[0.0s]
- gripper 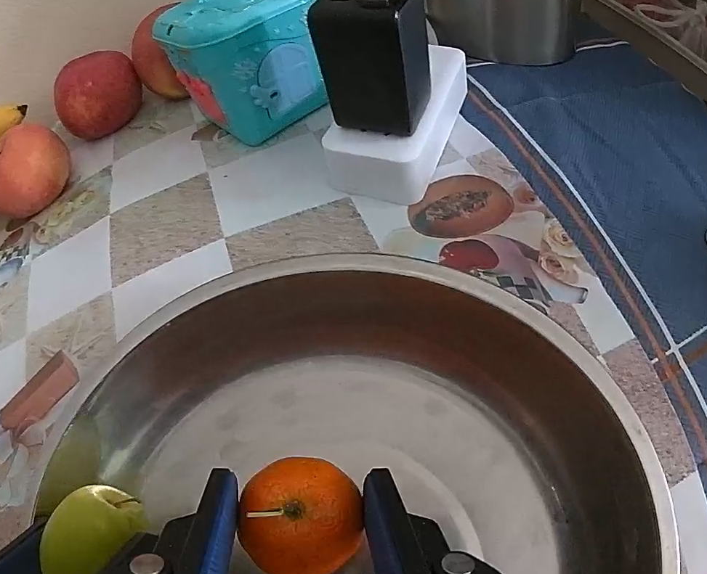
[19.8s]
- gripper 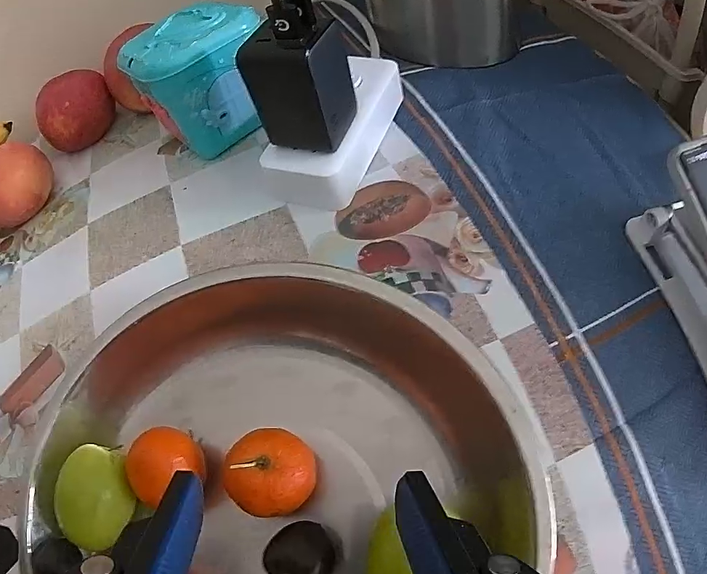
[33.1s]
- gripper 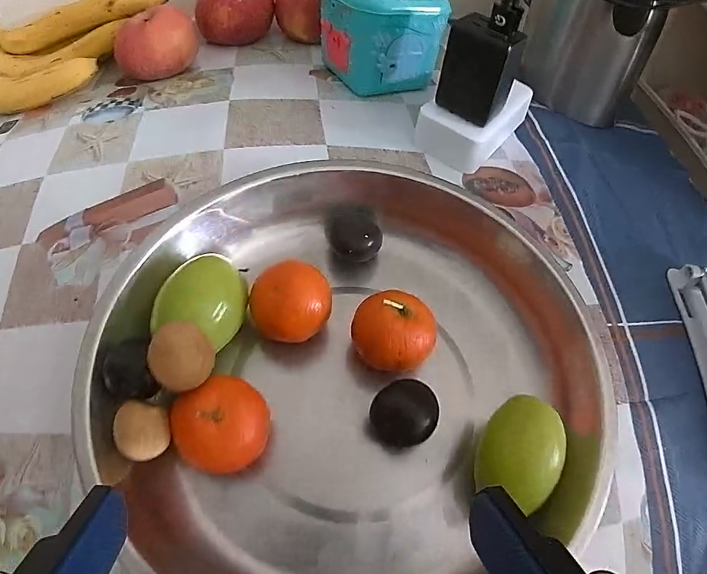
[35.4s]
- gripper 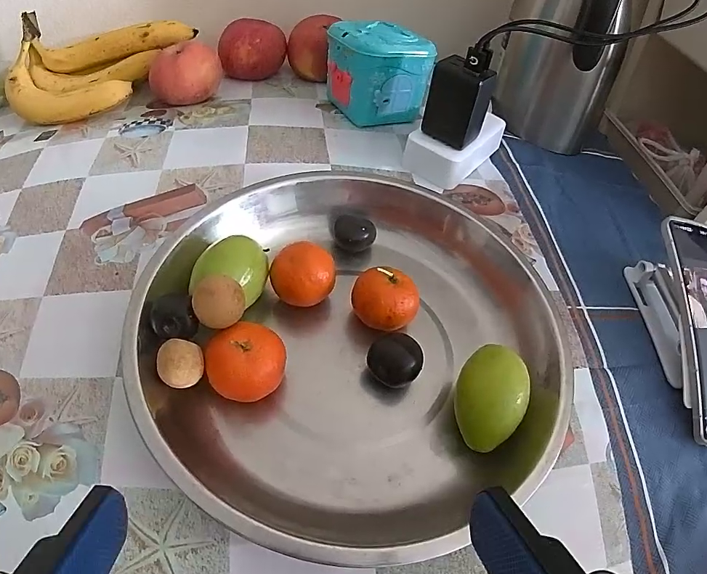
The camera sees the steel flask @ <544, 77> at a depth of 395 mm.
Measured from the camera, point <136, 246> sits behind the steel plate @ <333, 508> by 88 mm.
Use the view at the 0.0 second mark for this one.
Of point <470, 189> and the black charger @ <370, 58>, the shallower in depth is the black charger @ <370, 58>.
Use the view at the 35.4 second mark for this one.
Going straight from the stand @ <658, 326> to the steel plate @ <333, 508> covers 283 mm.
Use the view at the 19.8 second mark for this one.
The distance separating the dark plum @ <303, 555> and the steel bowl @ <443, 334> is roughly 99 mm.
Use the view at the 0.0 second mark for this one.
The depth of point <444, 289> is 151 mm.
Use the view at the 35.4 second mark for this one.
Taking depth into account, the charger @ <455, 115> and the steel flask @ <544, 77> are 169 mm apart.
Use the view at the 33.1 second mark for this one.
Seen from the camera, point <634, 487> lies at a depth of 183 mm.
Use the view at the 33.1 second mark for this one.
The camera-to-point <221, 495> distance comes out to 164 mm.
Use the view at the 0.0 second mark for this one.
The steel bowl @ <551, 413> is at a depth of 138 mm.
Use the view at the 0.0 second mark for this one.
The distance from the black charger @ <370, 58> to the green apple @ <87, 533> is 200 mm.
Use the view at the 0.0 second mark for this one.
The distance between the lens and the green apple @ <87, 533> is 106 mm.
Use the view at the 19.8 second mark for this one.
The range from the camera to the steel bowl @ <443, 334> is 168 mm.
